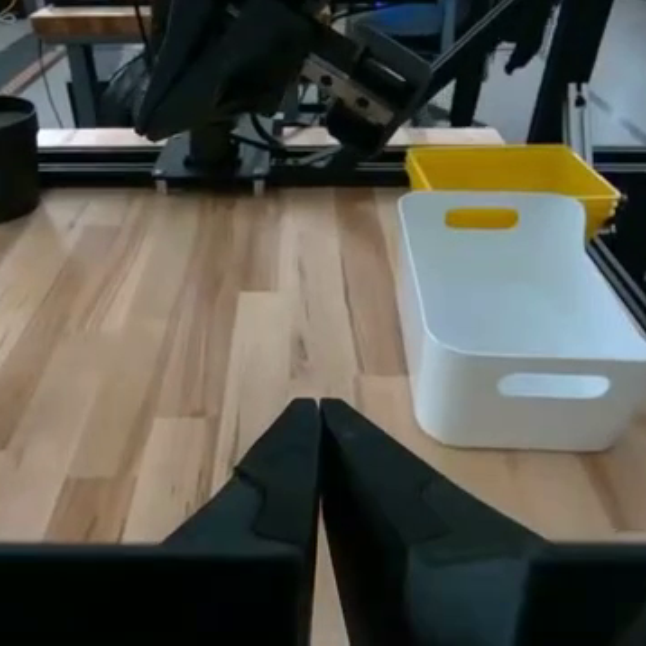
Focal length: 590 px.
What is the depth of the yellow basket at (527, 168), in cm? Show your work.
Real size ≈ 18.5 cm
Edge pixels: (418, 147), (616, 202)
Apparent size = √((616 − 418)² + (202 − 147)²) = 205 px
Distance from the camera = focal length × real size ÷ apparent size = 590 × 18.5 ÷ 205 = 53.2 cm
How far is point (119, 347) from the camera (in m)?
0.458
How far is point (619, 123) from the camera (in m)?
3.230
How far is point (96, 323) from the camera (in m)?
0.482
